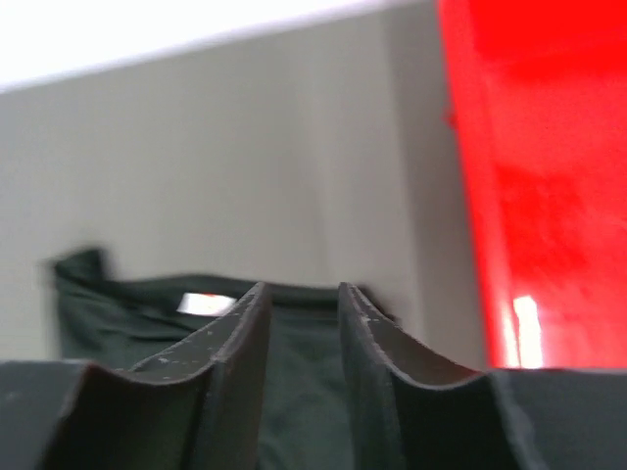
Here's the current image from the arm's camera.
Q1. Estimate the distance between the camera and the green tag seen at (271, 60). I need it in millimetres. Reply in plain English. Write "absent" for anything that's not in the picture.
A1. absent

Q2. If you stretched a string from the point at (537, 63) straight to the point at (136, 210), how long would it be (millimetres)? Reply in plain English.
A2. Close to 289 millimeters.

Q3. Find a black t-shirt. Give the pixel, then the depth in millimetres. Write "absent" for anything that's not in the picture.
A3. (127, 319), 279 millimeters

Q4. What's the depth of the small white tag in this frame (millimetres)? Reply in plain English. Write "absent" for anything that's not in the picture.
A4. Its depth is about 269 millimeters.

